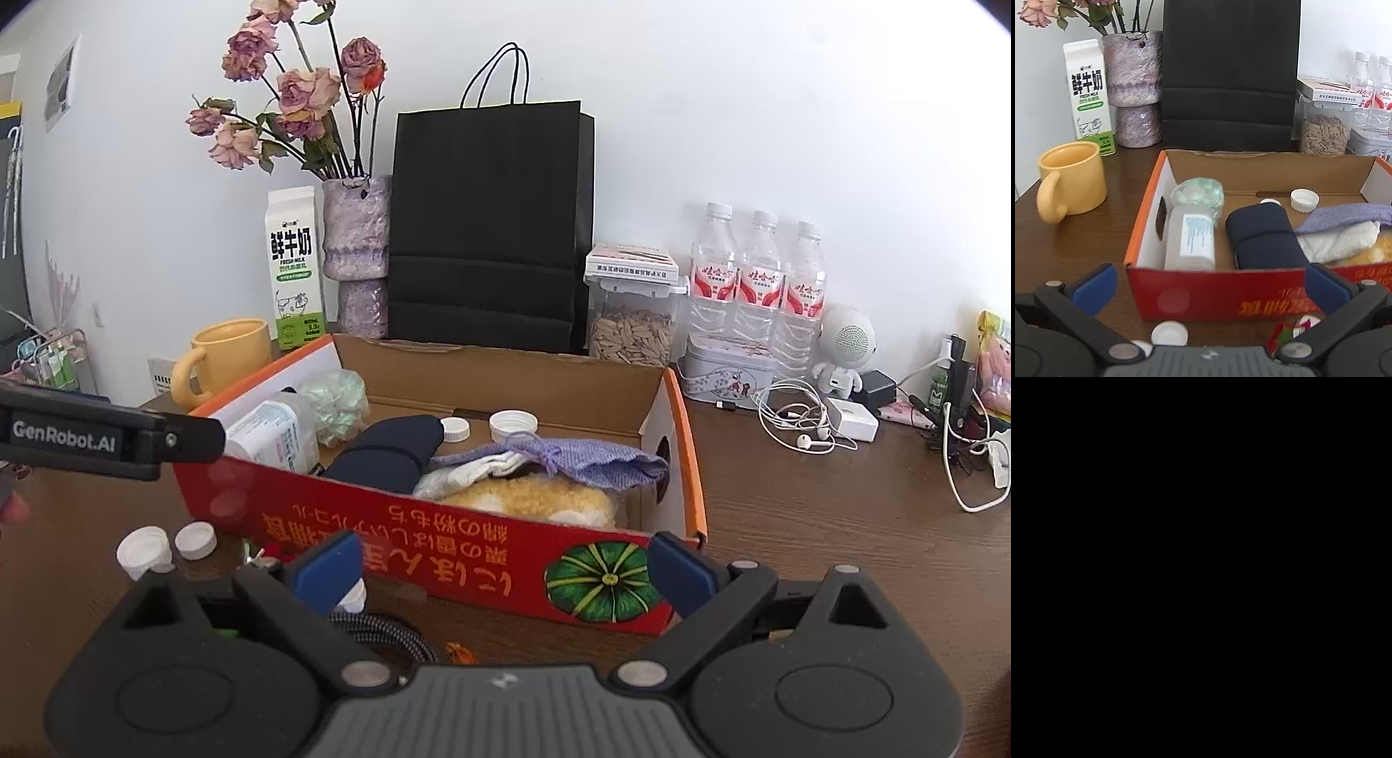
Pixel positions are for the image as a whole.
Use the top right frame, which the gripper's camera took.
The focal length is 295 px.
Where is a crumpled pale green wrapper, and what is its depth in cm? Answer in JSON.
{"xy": [1199, 192], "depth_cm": 33.5}
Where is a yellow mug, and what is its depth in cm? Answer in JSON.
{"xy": [1072, 182], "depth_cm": 36.3}
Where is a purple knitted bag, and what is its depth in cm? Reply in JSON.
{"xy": [1358, 216], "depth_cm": 28.7}
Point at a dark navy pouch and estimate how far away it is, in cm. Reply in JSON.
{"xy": [1263, 236], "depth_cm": 30.0}
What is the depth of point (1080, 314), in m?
0.073
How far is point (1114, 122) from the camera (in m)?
0.611
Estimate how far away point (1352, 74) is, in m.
0.565
